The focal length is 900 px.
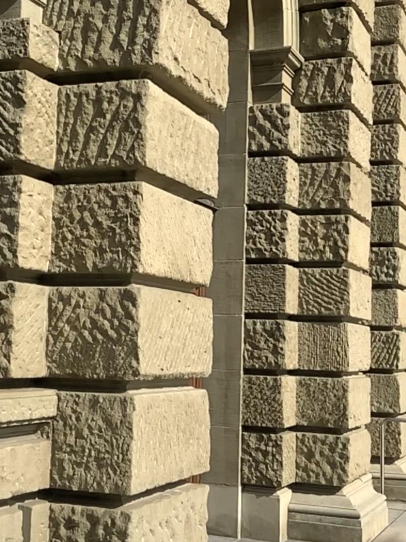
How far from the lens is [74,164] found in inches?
171

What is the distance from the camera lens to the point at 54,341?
425 centimetres

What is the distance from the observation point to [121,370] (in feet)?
14.1

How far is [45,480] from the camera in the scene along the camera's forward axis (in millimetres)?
4221

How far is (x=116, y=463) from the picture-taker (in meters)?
4.28

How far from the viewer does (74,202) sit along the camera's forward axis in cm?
432

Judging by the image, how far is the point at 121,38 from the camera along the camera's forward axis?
440 centimetres

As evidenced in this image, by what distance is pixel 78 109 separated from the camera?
437cm

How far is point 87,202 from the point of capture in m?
4.33
